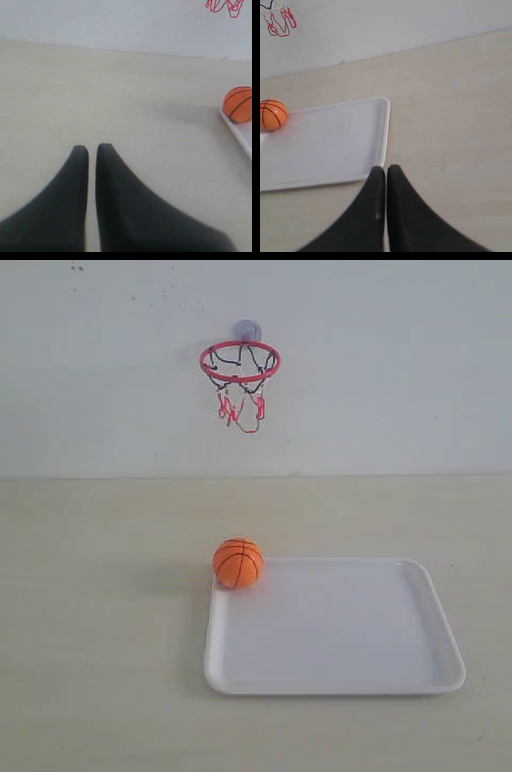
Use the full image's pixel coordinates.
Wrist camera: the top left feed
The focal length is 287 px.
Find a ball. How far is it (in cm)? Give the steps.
Position in the image: (244, 104)
Edge pixels: (243, 86), (243, 123)
Size in pixels = 123 - 86 = 37 px
Physical size ≈ 5.8 cm
Distance from the camera = focal length × physical size / size in pixels = 287 × 5.8 / 37 = 45.0 cm
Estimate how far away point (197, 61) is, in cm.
68.2
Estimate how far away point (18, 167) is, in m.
0.353
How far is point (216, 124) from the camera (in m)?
0.473
